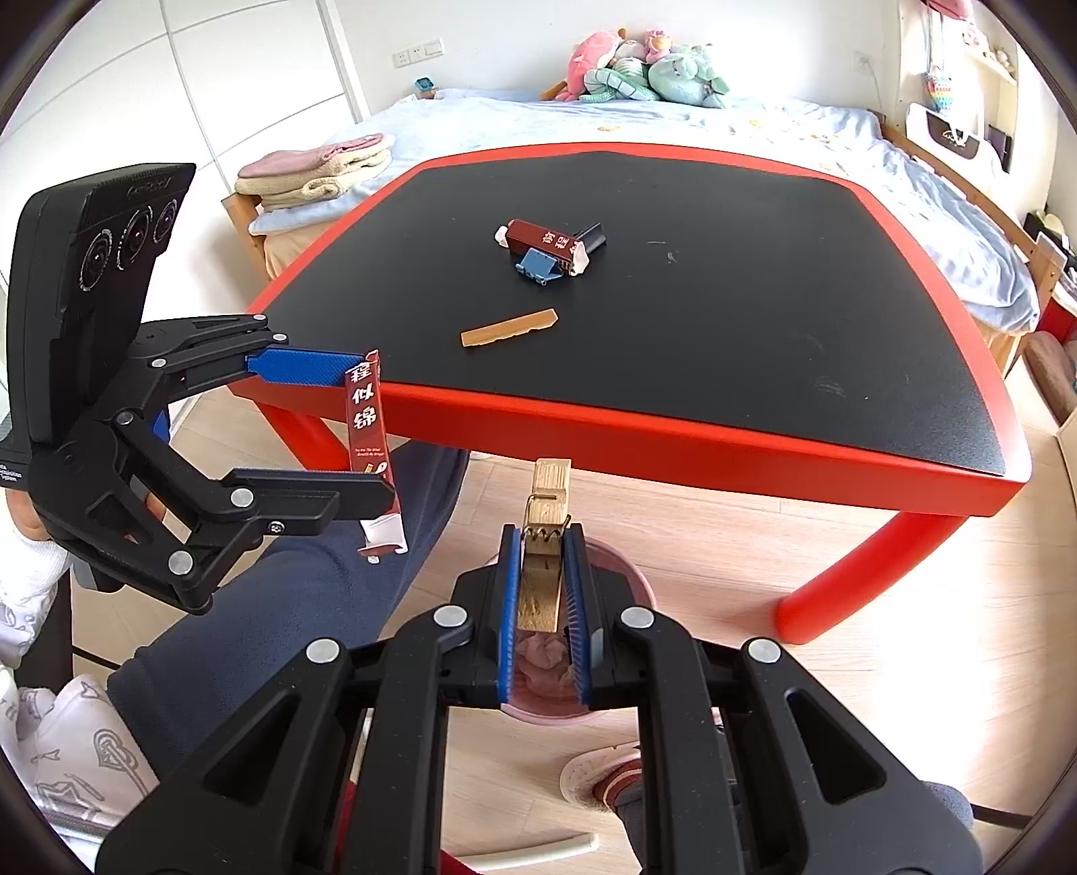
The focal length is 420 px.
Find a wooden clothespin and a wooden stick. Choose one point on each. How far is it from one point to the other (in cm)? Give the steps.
Wooden clothespin: at (547, 503), depth ~ 12.9 cm
Wooden stick: at (540, 320), depth ~ 24.9 cm
Offset in the image plane ~ 9.2 cm
Depth offset = 24.9 - 12.9 = 12.0 cm
Straight-line distance = sqrt(offset in the image plane**2 + depth offset**2) = sqrt(9.2**2 + 12.0**2) = 15.1 cm
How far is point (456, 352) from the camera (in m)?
0.249
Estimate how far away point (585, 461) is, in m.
0.226
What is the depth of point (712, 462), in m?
0.196
